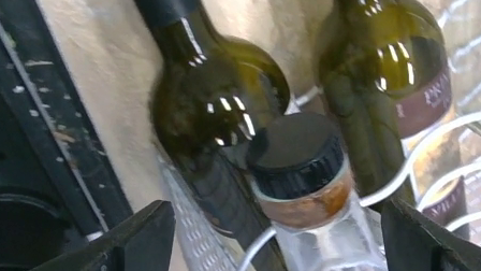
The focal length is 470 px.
Operator: If this were one lens of a stereo pair, which would show the smaller disparity between left and right images: the black cap at <294, 158> or the wine bottle at <379, 48>?
Robot: the wine bottle
Operator: On a mirror-reversed display of this view, which side of the wine bottle at <379, 48> would the black cap at <294, 158> show up on, right or left?
Robot: right
Operator: If this photo were rotated 90 degrees counterclockwise, would the wine bottle at <379, 48> end up above or below the black cap at <294, 158>?
Robot: above
Operator: If depth keying removed only the more distant of the wine bottle at <379, 48> and the black cap at <294, 158>, would the black cap at <294, 158> stay in the picture?
Robot: yes
